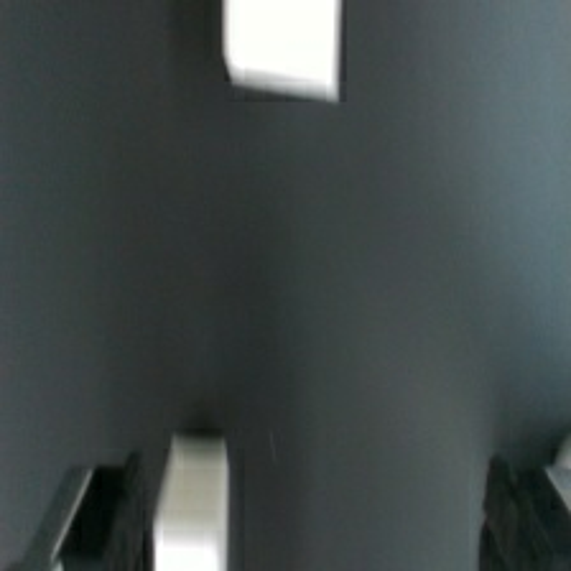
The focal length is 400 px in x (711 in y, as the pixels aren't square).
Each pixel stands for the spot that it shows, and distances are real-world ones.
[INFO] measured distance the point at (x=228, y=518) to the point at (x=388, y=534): 6.8 cm
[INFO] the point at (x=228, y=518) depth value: 16.6 cm
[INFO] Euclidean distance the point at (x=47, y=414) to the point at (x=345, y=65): 13.6 cm
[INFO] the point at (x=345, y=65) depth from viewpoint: 14.3 cm
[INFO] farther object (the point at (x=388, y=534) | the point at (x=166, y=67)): the point at (x=388, y=534)
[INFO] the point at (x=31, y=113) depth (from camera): 13.9 cm
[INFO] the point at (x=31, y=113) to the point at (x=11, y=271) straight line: 3.5 cm
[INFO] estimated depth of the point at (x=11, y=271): 14.9 cm
